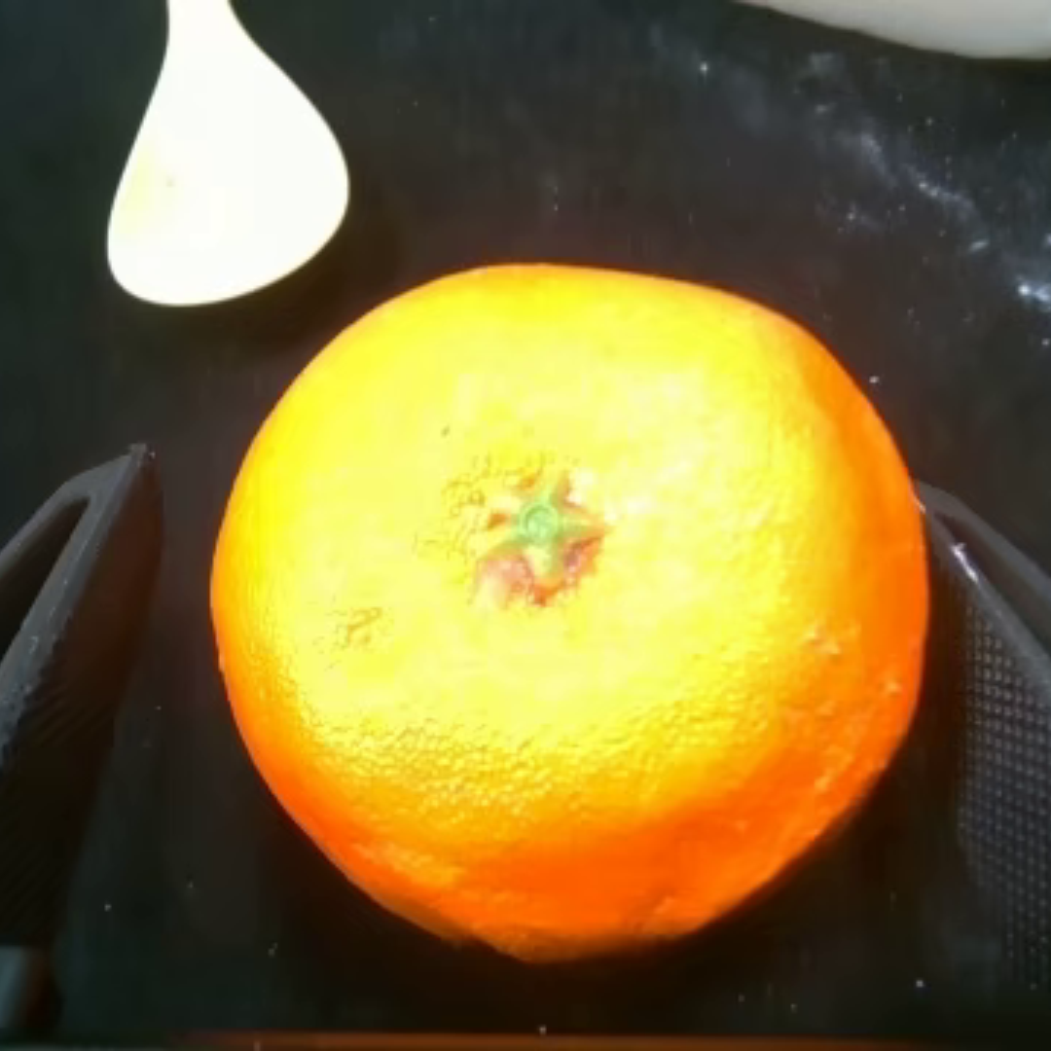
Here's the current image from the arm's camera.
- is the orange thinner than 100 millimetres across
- yes
